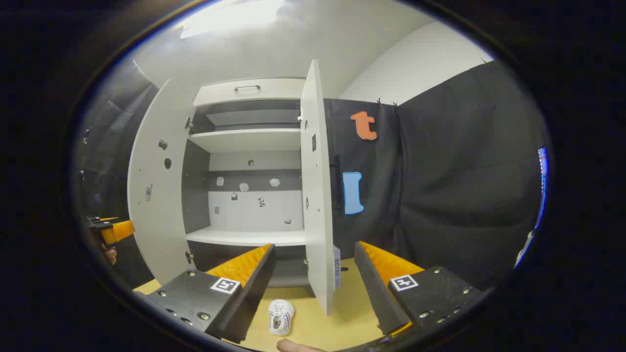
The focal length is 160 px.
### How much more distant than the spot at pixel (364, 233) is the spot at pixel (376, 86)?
~58.2 cm.

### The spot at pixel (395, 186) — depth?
~107.0 cm.

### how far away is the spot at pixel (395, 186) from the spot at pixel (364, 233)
~46.0 cm.

